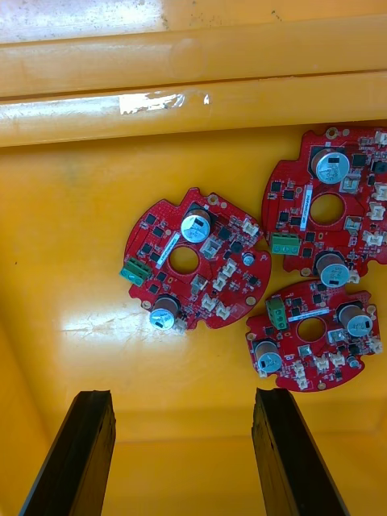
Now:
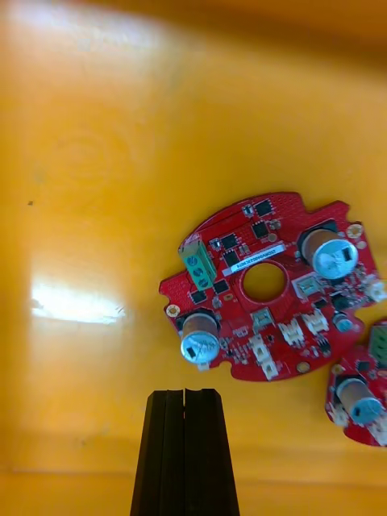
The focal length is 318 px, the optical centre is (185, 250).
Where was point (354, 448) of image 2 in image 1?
[305, 399]
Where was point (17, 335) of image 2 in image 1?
[32, 345]
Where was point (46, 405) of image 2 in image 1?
[64, 392]
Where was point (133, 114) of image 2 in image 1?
[56, 202]
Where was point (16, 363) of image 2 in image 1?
[37, 364]
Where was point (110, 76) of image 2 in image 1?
[37, 186]
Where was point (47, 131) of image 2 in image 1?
[14, 222]
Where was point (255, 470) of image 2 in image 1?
[232, 427]
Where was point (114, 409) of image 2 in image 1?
[109, 389]
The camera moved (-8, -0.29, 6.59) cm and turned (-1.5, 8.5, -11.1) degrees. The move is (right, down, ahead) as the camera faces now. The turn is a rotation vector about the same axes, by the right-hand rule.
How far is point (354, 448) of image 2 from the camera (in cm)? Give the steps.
Match in image 1: (305, 399)
Lens distortion: too large to triangulate
Estimated depth ~ 21.4 cm
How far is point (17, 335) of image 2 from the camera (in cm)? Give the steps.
Match in image 1: (32, 345)
Lens distortion: small
Corrected for the turn = (32, 345) rotated by (1.5, -8.5, 11.1) degrees = (-46, 306)
Disparity in x = -46 - 17 = -63 px
Pixels from centre = -46 - 185 = -231 px
Depth = (focal length * move right - pixels from centre * move ahead) / disparity = (318 * (-8) - (-231) * 6.59) / (-63) = (-2544 - (-1522.29)) / (-63) = -1021.71 / (-63) = 16.2 cm
